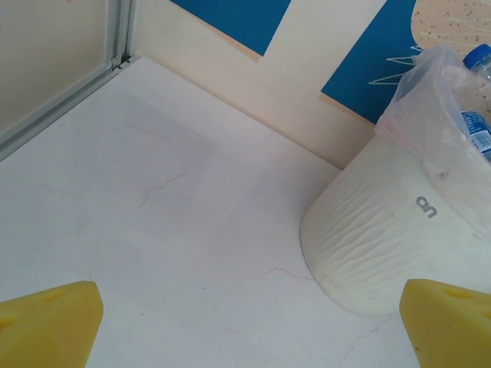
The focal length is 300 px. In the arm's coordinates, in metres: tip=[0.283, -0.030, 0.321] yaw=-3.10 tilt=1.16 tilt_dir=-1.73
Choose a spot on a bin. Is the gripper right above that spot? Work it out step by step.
Bin: pixel (399, 230)
Where the gripper would land: below the image
Offset right in the image ~ 0.232 m
Offset up in the image ~ 0.133 m
Image right, in the arm's axes = (cos(yaw), sin(yaw)) = (cos(-3.10), sin(-3.10)) = (-0.999, -0.042)
Image up, in the arm's axes = (-sin(yaw), cos(yaw)) = (0.042, -0.999)
Move = offset right * image right + offset up * image up = 0.232 * (-0.999, -0.042) + 0.133 * (0.042, -0.999) = (-0.226, -0.143) m
Target = tip + move = (0.283, -0.030) + (-0.226, -0.143) = (0.057, -0.173) m
Distance to move = sqrt((-0.226)**2 + (-0.143)**2) = 0.267 m
Lined up (within 0.02 m)? 0.267 >= 0.02, so no
